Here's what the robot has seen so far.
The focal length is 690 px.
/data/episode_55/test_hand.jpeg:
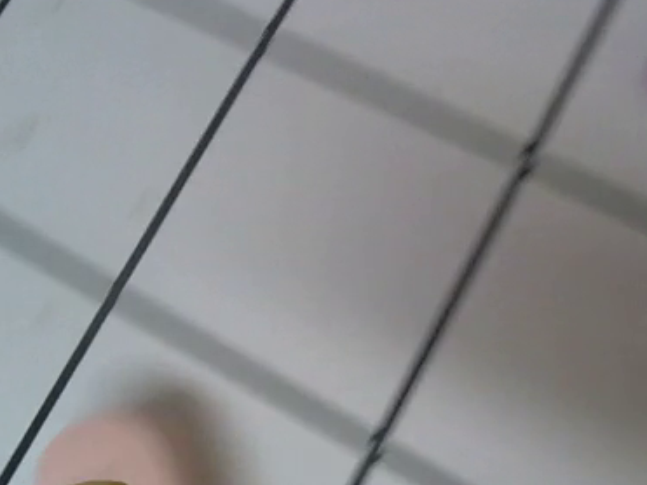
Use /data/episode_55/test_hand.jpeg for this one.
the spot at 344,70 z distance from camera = 23 centimeters
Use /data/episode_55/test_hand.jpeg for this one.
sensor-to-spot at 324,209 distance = 22 centimeters
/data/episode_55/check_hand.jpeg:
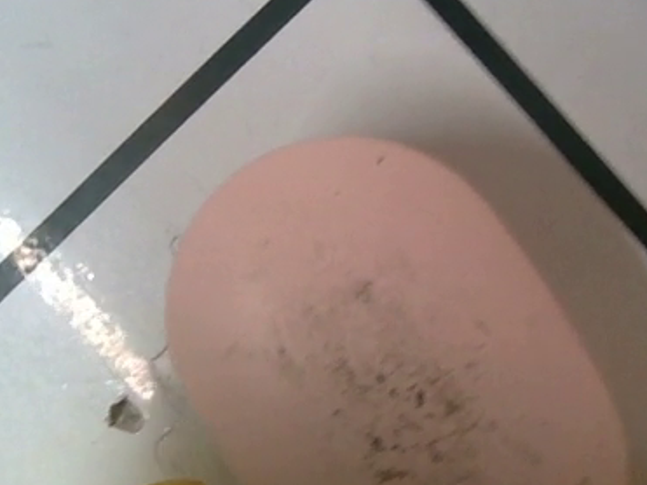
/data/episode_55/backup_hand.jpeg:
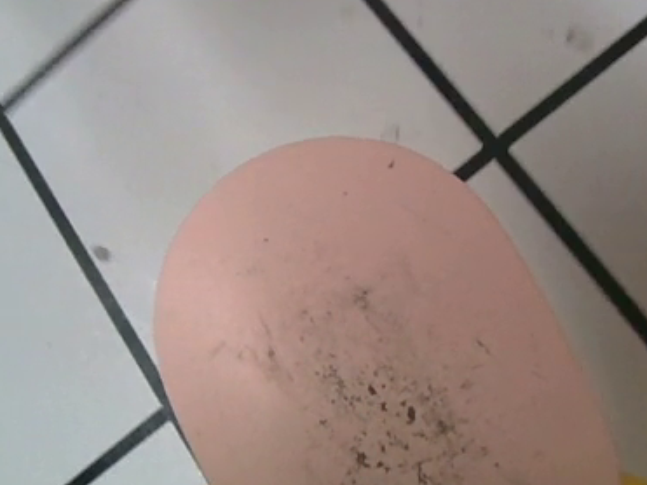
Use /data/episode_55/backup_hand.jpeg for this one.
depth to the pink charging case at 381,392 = 7 centimeters
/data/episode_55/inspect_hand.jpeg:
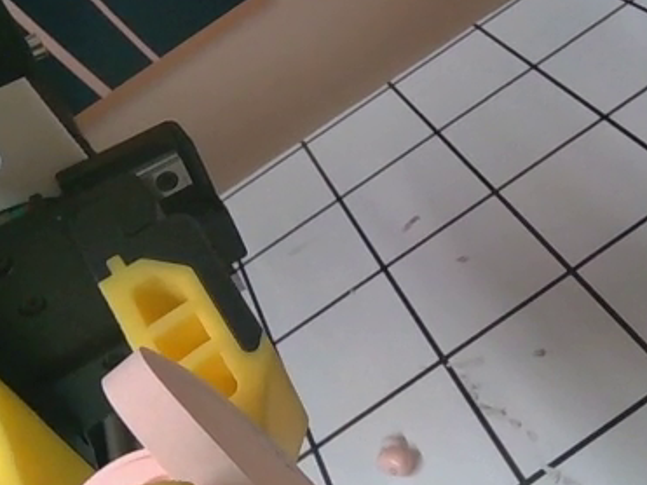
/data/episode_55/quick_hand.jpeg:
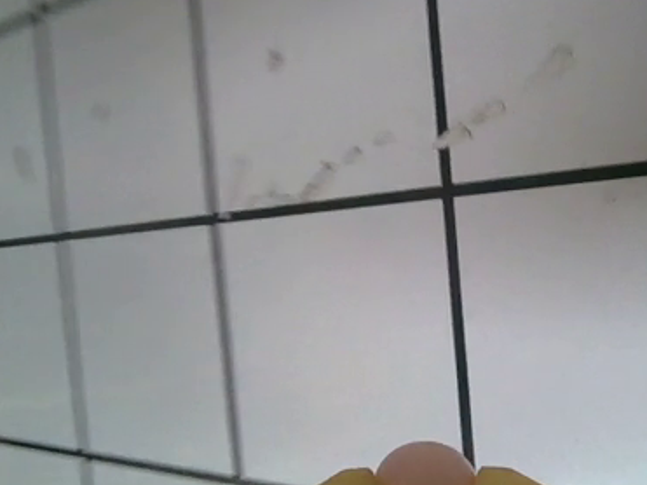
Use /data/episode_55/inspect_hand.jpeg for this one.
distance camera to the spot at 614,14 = 56 centimeters
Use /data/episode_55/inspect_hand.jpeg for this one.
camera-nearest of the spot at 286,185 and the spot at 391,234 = the spot at 391,234
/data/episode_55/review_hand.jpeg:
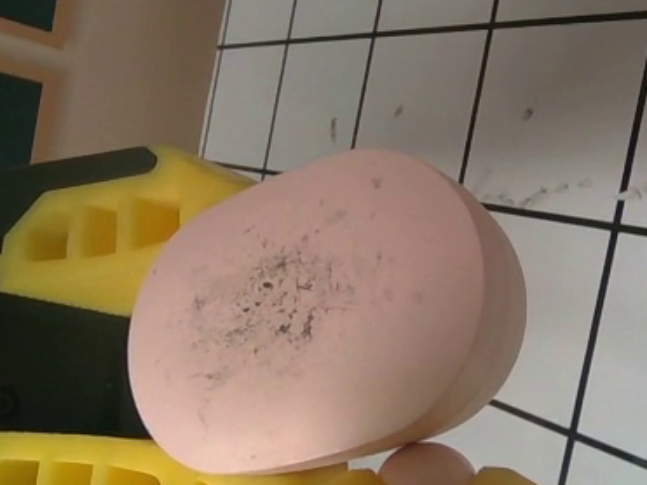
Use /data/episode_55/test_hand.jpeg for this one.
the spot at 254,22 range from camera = 24 centimeters
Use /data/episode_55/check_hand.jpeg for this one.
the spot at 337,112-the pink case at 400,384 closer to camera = the pink case at 400,384
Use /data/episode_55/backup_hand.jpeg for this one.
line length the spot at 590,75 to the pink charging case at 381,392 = 11 centimeters
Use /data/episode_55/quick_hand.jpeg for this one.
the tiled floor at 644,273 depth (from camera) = 17 centimeters
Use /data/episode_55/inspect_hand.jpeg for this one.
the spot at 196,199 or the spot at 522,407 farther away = the spot at 522,407
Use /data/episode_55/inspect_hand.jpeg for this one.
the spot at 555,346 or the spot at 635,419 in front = the spot at 635,419
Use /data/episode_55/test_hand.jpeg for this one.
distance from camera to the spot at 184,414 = 22 centimeters
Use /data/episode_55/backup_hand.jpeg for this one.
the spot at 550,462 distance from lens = 6 centimeters
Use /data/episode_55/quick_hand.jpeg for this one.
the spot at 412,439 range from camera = 21 centimeters
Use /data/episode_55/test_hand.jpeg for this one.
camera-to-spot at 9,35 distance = 27 centimeters
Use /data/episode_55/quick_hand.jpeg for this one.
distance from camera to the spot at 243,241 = 26 centimeters
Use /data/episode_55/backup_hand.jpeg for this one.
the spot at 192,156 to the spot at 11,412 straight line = 8 centimeters
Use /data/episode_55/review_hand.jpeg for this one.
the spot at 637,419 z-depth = 29 centimeters
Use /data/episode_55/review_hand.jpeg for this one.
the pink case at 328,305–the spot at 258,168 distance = 47 centimeters
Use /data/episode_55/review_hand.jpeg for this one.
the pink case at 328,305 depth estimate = 9 centimeters
